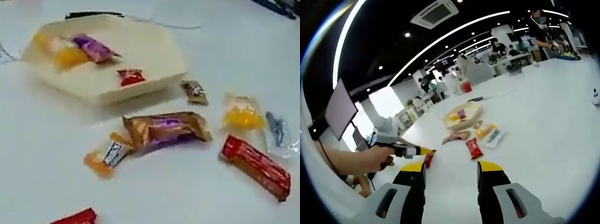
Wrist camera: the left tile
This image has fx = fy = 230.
The camera sees the brown-purple packet @ x=165, y=129 at a depth of 21 centimeters.
Of the beige hexagonal container @ x=155, y=57 and the spot at x=45, y=13, the camera is farther from the spot at x=45, y=13.
In this image, the depth of the spot at x=250, y=8 is roughly 92 centimeters.
Comparing the spot at x=63, y=176 and the spot at x=166, y=79, the smaller distance from the camera belongs to the spot at x=63, y=176.
